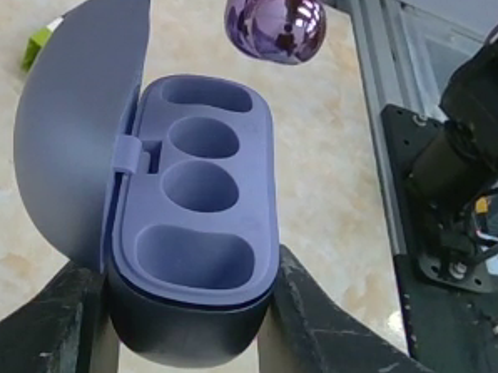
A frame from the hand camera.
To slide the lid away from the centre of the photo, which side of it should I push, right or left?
Right.

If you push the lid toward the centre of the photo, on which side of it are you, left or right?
Left.

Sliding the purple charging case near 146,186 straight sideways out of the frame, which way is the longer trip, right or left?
Right.

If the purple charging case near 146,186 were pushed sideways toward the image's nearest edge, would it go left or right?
Left.

